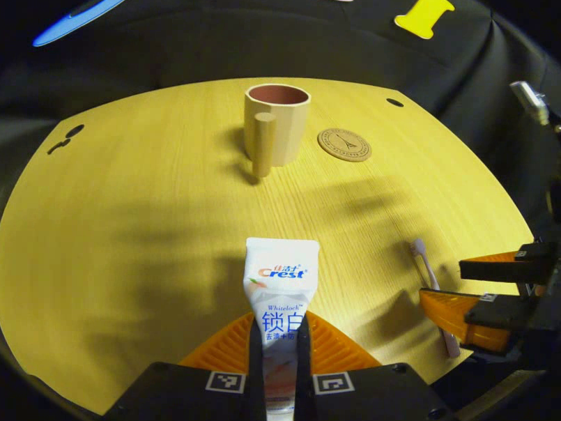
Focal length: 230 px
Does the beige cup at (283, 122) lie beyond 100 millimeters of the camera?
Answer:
yes
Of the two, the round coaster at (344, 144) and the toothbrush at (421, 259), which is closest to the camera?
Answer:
the toothbrush
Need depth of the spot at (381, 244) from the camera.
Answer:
about 238 millimeters
